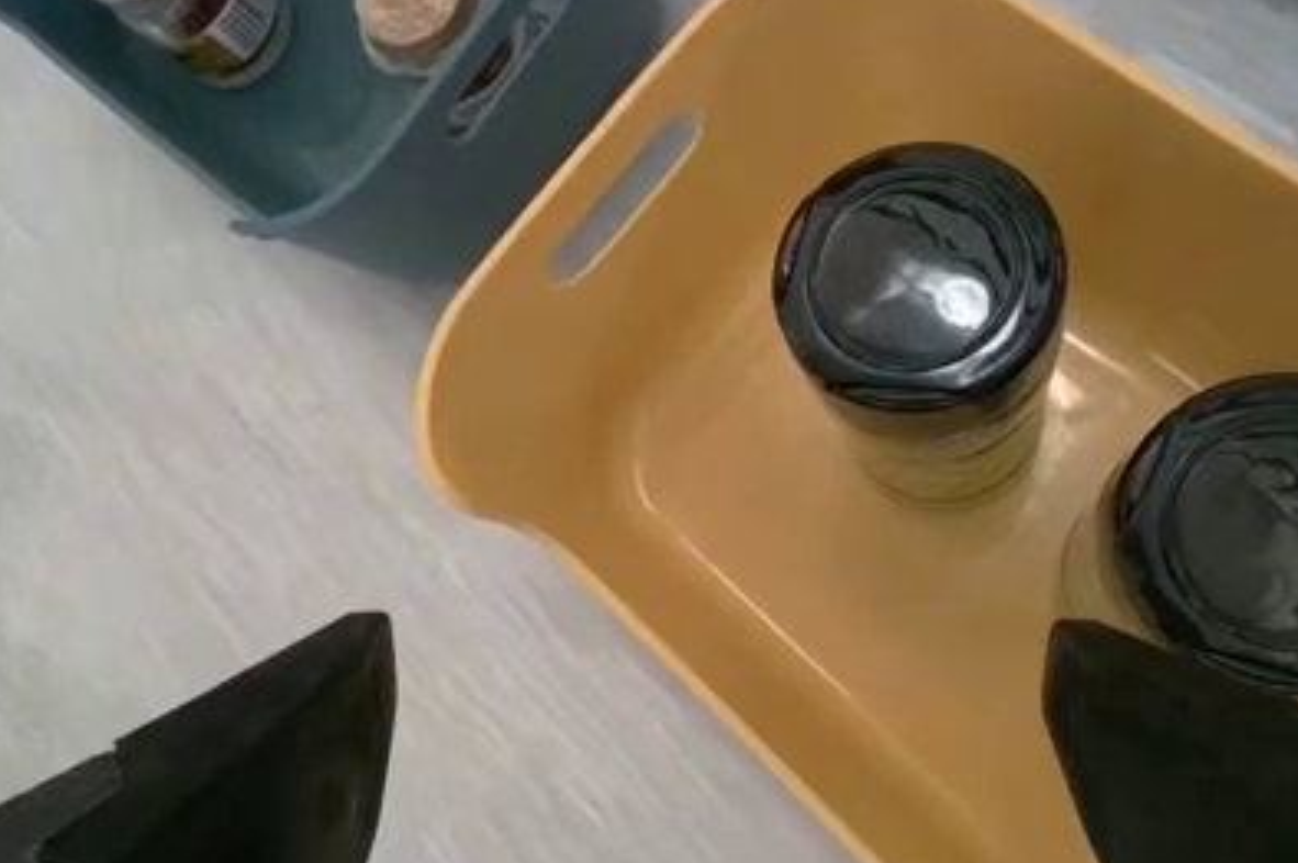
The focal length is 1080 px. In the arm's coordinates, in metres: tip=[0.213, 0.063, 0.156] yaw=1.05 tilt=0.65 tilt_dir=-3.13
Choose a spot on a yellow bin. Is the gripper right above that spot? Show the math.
Yellow bin: at (845, 607)
Spot straight below the gripper: (903, 672)
Offset right in the picture: about -0.013 m
Offset up in the picture: about 0.016 m
Picture right, in the arm's axes = (cos(yaw), sin(yaw)) = (cos(1.05), sin(1.05)) = (0.498, 0.867)
Picture up, in the arm's axes = (-sin(yaw), cos(yaw)) = (-0.867, 0.498)
Move = offset right * picture right + offset up * picture up = -0.013 * (0.498, 0.867) + 0.016 * (-0.867, 0.498) = (-0.020, -0.003) m
Target = tip + move = (0.213, 0.063) + (-0.020, -0.003) = (0.193, 0.060) m
Length of the move = sqrt((-0.020)^2 + (-0.003)^2) = 0.02022 m
Lined up (within 0.02 m)? 0.02022 >= 0.02, so no
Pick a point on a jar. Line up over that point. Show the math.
Jar: at (924, 255)
Spot straight below the gripper: (903, 672)
Offset right in the picture: about 0.018 m
Offset up in the picture: about 0.061 m
Picture right, in the arm's axes = (cos(yaw), sin(yaw)) = (cos(1.05), sin(1.05)) = (0.498, 0.867)
Picture up, in the arm's axes = (-sin(yaw), cos(yaw)) = (-0.867, 0.498)
Move = offset right * picture right + offset up * picture up = 0.018 * (0.498, 0.867) + 0.061 * (-0.867, 0.498) = (-0.044, 0.046) m
Target = tip + move = (0.213, 0.063) + (-0.044, 0.046) = (0.169, 0.109) m
Length of the move = sqrt((-0.044)^2 + 0.046^2) = 0.064 m
Already lined up (within 0.02 m)? 0.064 >= 0.02, so no
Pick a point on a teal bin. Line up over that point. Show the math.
Teal bin: at (383, 169)
Spot straight below the gripper: (903, 672)
Offset right in the picture: about -0.099 m
Offset up in the picture: about 0.109 m
Picture right, in the arm's axes = (cos(yaw), sin(yaw)) = (cos(1.05), sin(1.05)) = (0.498, 0.867)
Picture up, in the arm's axes = (-sin(yaw), cos(yaw)) = (-0.867, 0.498)
Move = offset right * picture right + offset up * picture up = -0.099 * (0.498, 0.867) + 0.109 * (-0.867, 0.498) = (-0.144, -0.032) m
Target = tip + move = (0.213, 0.063) + (-0.144, -0.032) = (0.069, 0.031) m
Length of the move = sqrt((-0.144)^2 + (-0.032)^2) = 0.148 m
Already lined up (within 0.02 m)? 0.148 >= 0.02, so no
